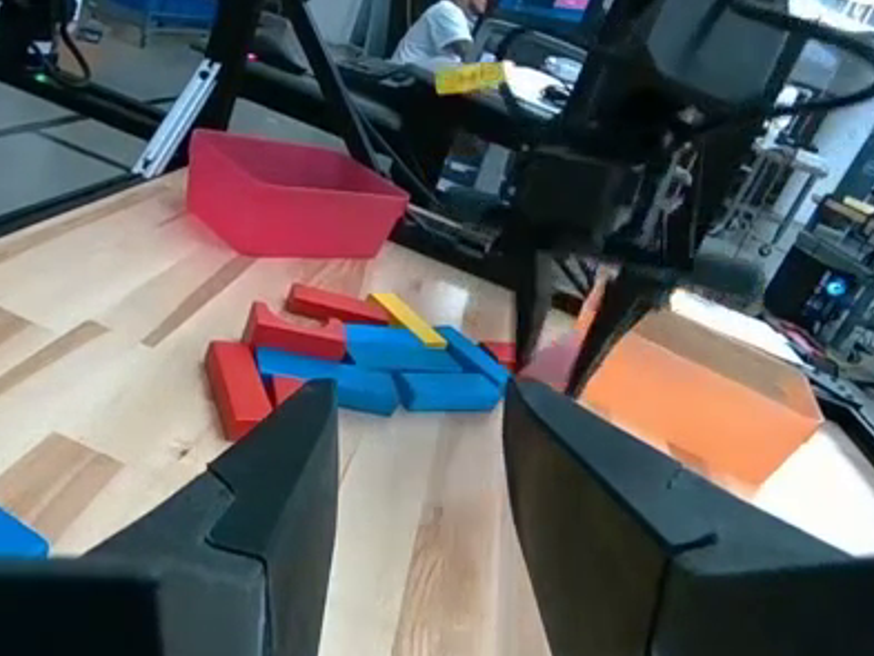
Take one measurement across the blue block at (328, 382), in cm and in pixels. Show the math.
Real size ≈ 8.9 cm
Edge pixels: (259, 368), (397, 396)
Size in the image = √((397 - 259)² + (396 - 368)²) = 141 px
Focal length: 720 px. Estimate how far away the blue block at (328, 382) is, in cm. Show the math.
Depth = focal length · real size / size in the image = 720 · 8.9 / 141 = 45.4 cm
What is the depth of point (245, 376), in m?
0.401
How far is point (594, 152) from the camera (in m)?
0.385
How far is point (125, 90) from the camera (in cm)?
85.5
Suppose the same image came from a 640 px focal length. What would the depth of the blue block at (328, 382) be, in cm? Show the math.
Depth = focal length · real size / size in the image = 640 · 8.9 / 141 = 40.4 cm
